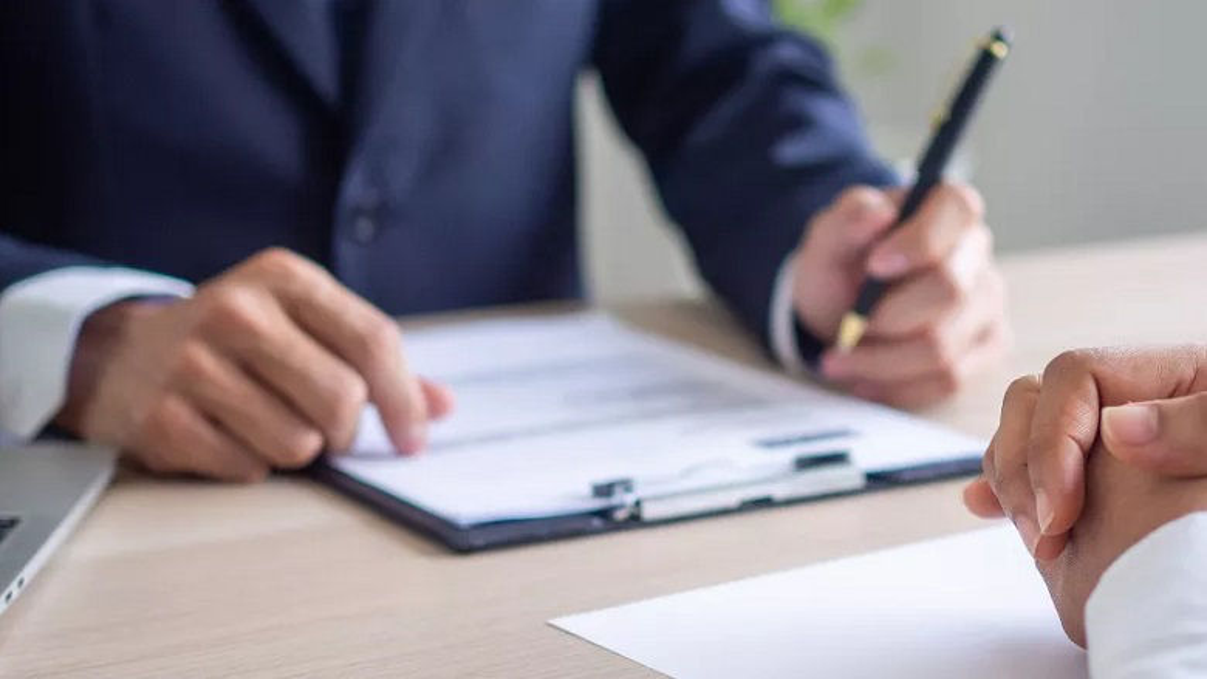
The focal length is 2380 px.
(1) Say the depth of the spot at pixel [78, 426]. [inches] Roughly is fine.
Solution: It's roughly 41 in from the lens.
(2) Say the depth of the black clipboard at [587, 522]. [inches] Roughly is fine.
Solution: It's roughly 36 in from the lens.
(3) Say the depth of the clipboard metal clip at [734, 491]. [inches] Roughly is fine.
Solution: It's roughly 37 in from the lens.
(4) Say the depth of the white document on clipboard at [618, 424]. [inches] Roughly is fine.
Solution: It's roughly 41 in from the lens.
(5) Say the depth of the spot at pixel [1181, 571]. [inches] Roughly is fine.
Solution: It's roughly 29 in from the lens.
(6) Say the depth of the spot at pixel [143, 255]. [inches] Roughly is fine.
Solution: It's roughly 53 in from the lens.
